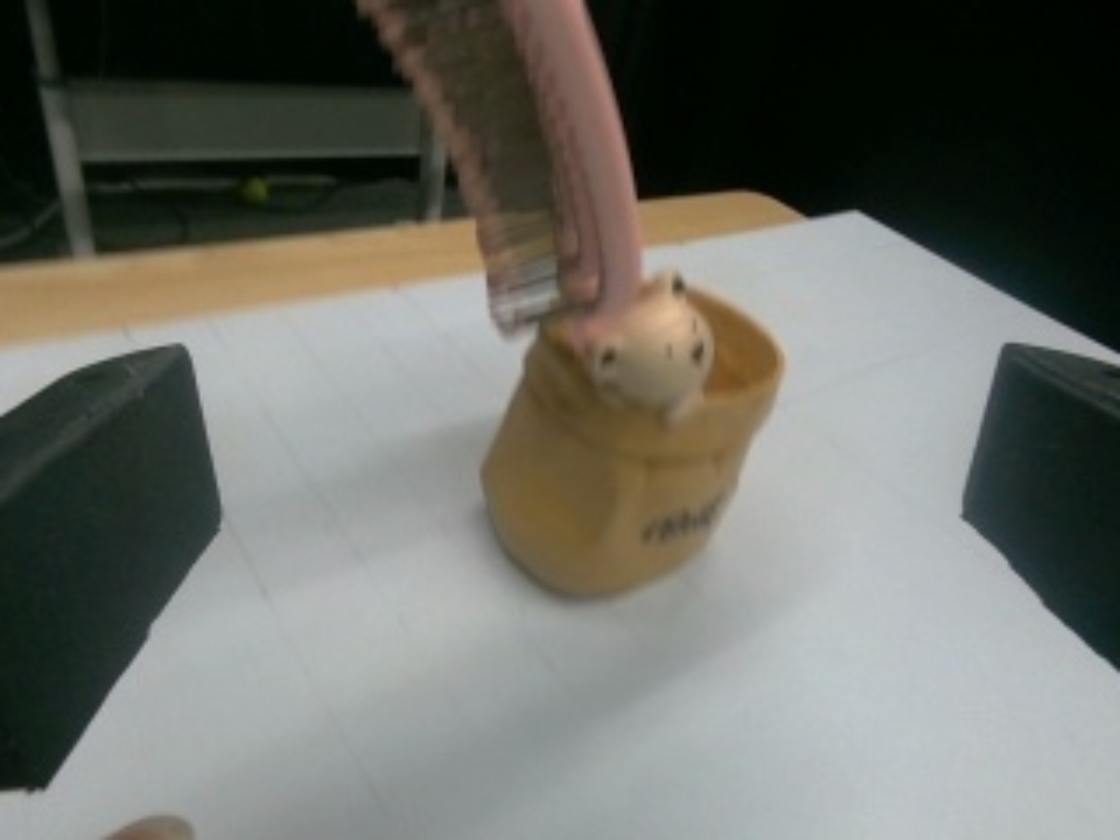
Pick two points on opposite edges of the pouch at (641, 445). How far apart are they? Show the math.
Physical size: about 7.3 cm
Edges: (517, 388), (733, 487)
Size in the image = sqrt((733 - 517)^2 + (487 - 388)^2) = 238 px
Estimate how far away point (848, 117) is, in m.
1.332
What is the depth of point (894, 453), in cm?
34.2
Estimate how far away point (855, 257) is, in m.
0.518
